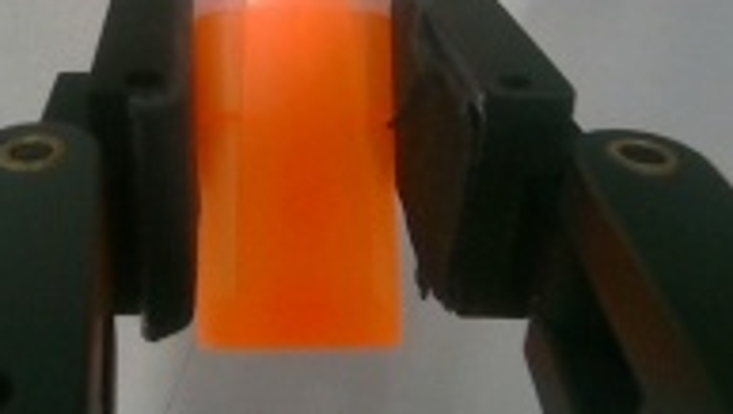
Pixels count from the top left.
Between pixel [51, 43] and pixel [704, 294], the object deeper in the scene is pixel [51, 43].
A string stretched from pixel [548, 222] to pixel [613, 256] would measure 0.013 meters.
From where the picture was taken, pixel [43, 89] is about 0.138 meters away.
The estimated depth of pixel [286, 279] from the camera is 0.084 meters.
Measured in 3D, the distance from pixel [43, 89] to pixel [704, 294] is 0.113 meters.
